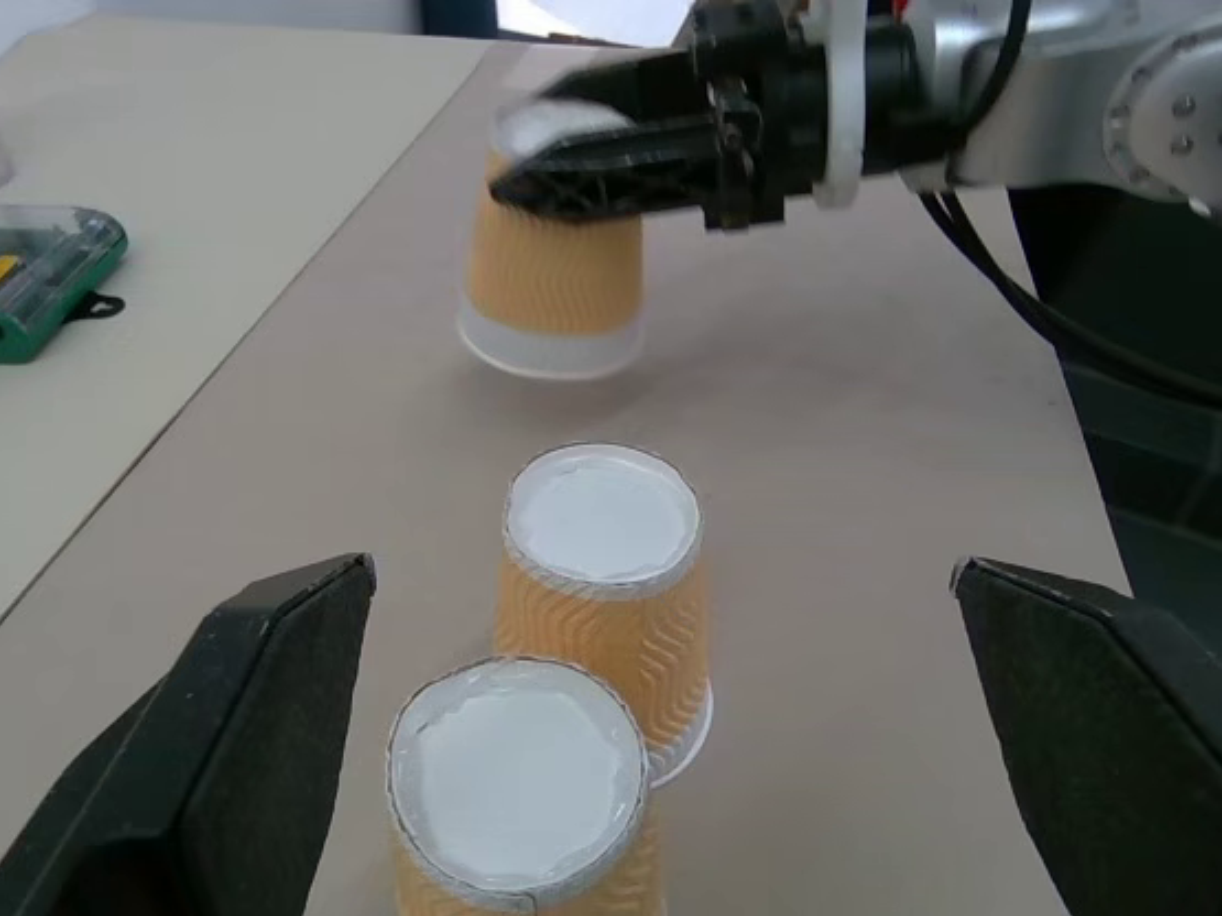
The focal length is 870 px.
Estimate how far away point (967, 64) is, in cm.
27.6
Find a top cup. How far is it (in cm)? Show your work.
Pixel: (553, 291)
Endpoints: (474, 240), (641, 240)
Span in pixels = 641 − 474 = 167 px
True span ≈ 6.4 cm
Distance from the camera = focal length × true span / span in pixels = 870 × 6.4 / 167 = 33.3 cm
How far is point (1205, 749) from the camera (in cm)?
6.3
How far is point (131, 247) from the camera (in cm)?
48.9
